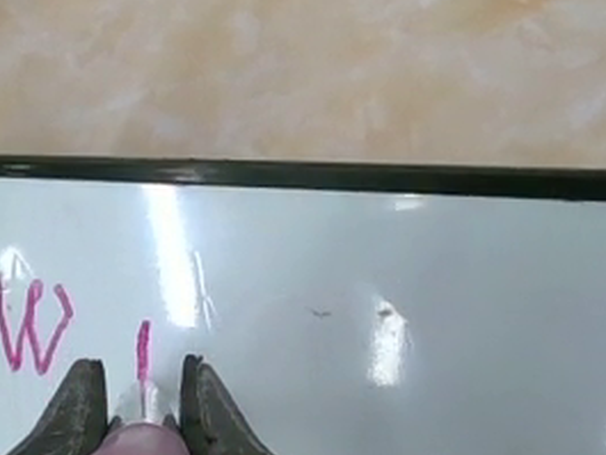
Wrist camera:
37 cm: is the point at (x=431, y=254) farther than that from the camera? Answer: no
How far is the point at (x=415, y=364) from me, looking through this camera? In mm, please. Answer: I'd say 190 mm.
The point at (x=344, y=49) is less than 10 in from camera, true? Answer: no
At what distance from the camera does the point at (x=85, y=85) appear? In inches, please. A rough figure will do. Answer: Depth: 17 in.
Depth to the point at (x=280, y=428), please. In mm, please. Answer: Approximately 206 mm.
